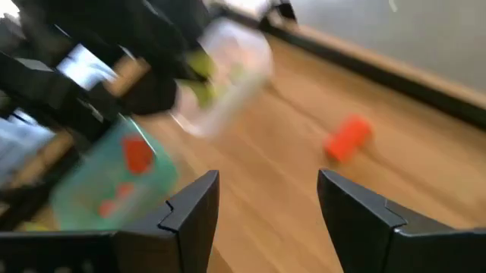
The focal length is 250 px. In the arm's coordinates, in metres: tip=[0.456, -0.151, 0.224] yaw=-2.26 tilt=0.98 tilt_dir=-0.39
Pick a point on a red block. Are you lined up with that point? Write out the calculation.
Red block: pixel (348, 138)
Where the gripper would land if it went straight down: (334, 246)
Gap right in the picture ~ 0.043 m
Gap up in the picture ~ 0.125 m
Picture right, in the arm's axes = (cos(yaw), sin(yaw)) = (cos(-2.26), sin(-2.26)) = (-0.636, -0.772)
Picture up, in the arm's axes = (-sin(yaw), cos(yaw)) = (0.772, -0.636)
Move = gap right * picture right + gap up * picture up = 0.043 * (-0.636, -0.772) + 0.125 * (0.772, -0.636) = (0.069, -0.113) m
Goal = tip + move = (0.456, -0.151) + (0.069, -0.113) = (0.525, -0.264) m
Length of the move = sqrt(0.069**2 + (-0.113)**2) = 0.132 m
Lined up (within 0.02 m)? 0.132 >= 0.02, so no
